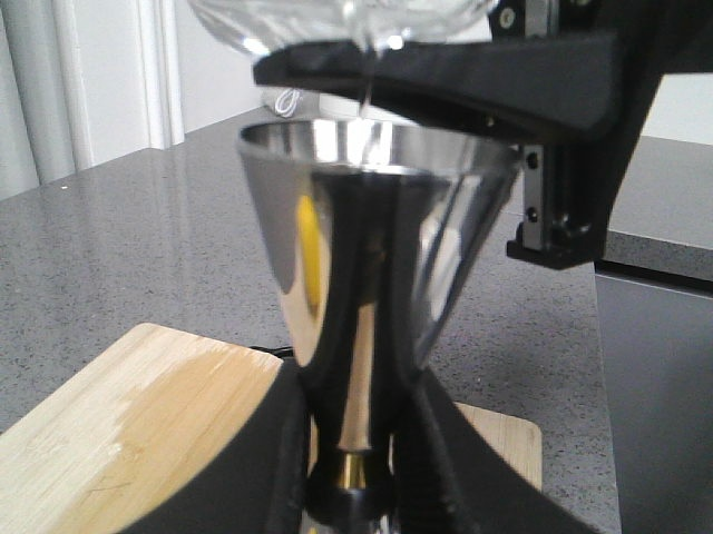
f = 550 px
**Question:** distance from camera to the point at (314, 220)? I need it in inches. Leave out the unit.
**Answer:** 2.9

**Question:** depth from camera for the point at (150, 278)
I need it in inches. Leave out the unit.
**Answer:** 19.0

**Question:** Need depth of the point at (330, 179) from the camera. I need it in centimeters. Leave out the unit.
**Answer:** 7.1

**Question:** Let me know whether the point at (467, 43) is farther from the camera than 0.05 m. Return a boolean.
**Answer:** True

